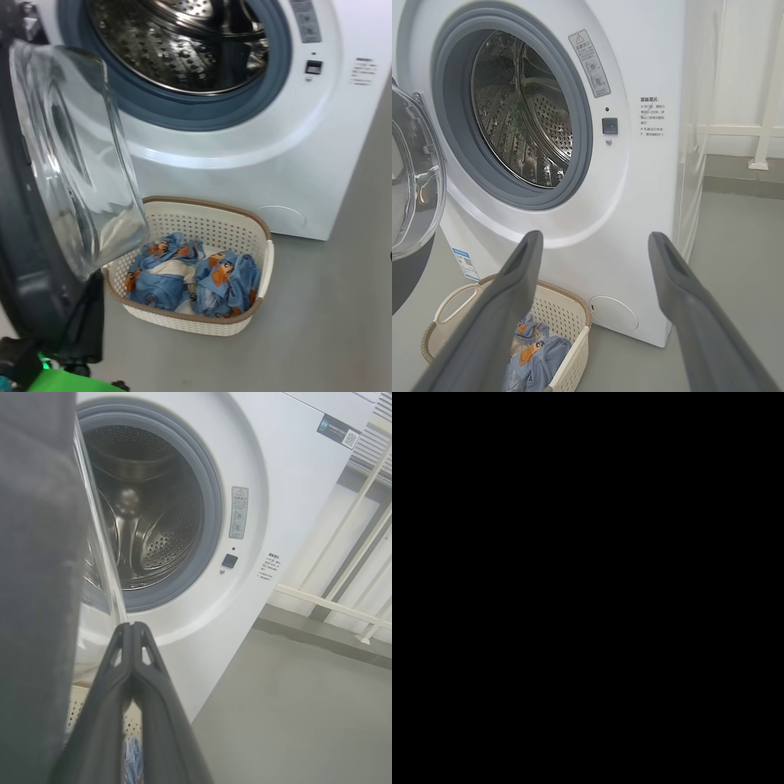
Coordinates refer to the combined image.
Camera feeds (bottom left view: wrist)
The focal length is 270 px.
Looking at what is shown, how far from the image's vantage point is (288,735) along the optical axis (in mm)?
819

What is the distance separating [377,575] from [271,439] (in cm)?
126.5

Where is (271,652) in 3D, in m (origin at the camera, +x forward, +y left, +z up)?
(1.222, -0.309, -0.275)

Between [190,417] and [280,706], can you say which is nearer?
[190,417]

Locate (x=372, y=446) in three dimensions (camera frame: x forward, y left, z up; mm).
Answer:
(1148, -677, 551)

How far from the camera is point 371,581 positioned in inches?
57.85

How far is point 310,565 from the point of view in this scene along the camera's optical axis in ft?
4.839

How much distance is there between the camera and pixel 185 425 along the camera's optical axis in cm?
36.7

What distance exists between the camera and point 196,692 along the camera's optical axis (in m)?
0.582

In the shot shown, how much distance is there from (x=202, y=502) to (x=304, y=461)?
0.150 metres

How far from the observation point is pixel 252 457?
15.88 inches

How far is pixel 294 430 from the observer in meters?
0.389

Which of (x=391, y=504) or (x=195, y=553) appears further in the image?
(x=391, y=504)

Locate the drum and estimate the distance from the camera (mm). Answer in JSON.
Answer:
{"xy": [144, 528], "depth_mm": 716}

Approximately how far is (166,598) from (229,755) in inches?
17.40

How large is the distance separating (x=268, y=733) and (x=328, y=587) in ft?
3.244

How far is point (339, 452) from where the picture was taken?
0.415 meters
